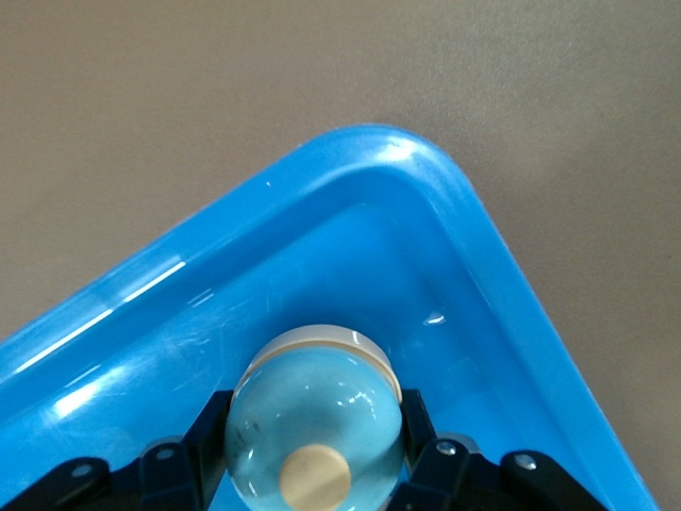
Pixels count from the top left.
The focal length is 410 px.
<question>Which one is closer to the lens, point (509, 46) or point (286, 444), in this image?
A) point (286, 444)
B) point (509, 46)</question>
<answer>A)</answer>
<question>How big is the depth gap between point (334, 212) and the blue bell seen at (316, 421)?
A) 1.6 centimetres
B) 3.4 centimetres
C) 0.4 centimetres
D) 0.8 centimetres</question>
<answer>B)</answer>
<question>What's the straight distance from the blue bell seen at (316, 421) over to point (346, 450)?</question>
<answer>1.2 centimetres</answer>
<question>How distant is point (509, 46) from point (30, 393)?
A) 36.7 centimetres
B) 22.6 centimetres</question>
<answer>B)</answer>
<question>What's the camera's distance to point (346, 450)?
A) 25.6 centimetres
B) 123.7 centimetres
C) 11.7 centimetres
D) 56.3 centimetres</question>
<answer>C)</answer>
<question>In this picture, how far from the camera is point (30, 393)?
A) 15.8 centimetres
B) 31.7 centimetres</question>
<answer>A)</answer>
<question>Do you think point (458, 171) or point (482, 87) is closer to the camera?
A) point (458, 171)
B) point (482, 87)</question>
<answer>A)</answer>
